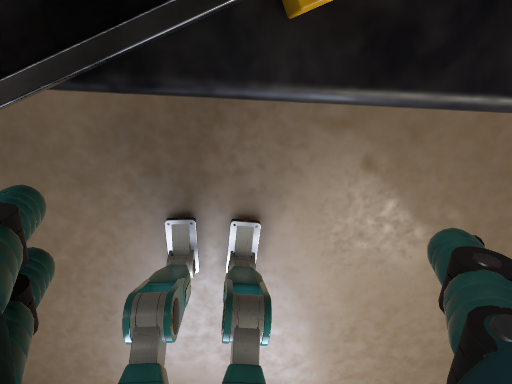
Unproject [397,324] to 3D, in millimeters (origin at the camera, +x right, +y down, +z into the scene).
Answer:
(527, 493, 1341)

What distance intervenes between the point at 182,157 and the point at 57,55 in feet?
2.877

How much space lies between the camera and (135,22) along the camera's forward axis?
0.198 m

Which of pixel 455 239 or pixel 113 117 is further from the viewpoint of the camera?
pixel 113 117

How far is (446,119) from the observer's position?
1.062 metres

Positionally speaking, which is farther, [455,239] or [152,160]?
[152,160]

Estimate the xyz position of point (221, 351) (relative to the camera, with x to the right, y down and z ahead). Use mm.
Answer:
(-130, 600, 1354)

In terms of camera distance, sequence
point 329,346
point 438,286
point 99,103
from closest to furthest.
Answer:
point 99,103
point 438,286
point 329,346

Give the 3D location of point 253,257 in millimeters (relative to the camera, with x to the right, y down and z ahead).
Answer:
(-8, 207, 1139)

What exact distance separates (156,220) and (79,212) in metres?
0.237

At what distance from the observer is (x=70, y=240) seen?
1.158 m

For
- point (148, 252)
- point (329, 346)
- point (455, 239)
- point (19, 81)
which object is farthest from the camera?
point (329, 346)

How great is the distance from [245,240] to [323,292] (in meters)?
0.364

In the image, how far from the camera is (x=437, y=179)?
44.55 inches

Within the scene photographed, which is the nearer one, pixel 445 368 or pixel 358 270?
pixel 358 270

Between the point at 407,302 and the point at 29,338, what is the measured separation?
1.402 meters

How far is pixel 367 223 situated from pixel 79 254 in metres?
0.948

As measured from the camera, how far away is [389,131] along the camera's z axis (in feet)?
3.505

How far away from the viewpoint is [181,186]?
1.106 m

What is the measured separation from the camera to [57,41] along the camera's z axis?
21.9 centimetres

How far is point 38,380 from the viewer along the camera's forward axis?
1370mm

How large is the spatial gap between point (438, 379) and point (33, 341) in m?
1.564

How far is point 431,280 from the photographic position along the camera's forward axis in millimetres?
1273
